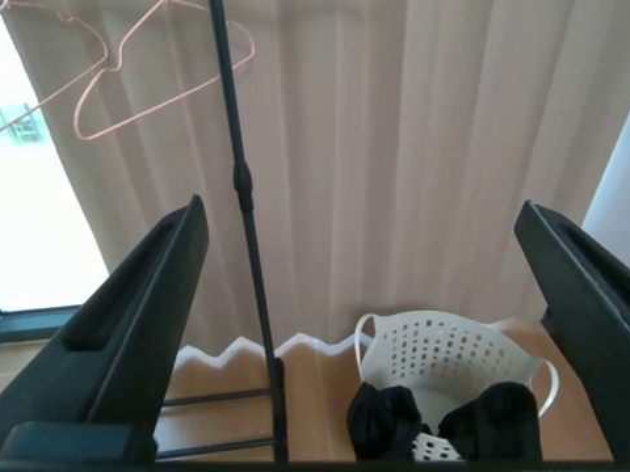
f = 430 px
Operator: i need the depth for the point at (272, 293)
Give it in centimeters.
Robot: Approximately 128.5 cm.
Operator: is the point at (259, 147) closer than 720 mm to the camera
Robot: no
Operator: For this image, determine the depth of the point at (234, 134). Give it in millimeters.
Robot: Maybe 707 mm.
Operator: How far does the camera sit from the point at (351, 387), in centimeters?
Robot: That's 128.3 cm.
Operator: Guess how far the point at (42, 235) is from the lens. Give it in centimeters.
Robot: About 137.0 cm from the camera.
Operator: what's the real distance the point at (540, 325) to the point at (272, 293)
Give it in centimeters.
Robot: Roughly 94.5 cm in a straight line.
